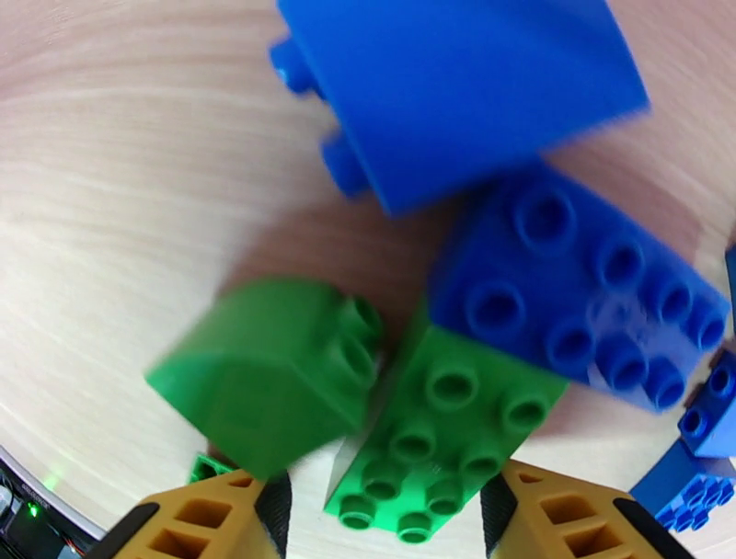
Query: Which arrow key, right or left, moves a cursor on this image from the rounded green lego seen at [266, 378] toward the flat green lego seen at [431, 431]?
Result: Right.
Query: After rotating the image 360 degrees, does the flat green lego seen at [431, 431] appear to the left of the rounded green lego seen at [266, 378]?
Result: No.
